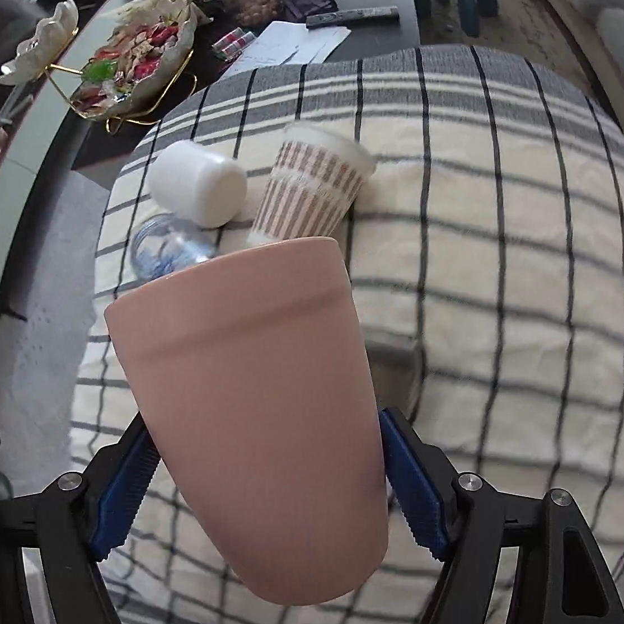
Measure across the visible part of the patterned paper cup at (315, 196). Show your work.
True size ≈ 5.8 cm
Edge pixels: (268, 179), (348, 208)
Size in the image = √((348 - 268)² + (208 - 179)²) = 85 px
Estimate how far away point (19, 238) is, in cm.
120.0
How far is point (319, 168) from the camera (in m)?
0.206
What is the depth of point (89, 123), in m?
1.416
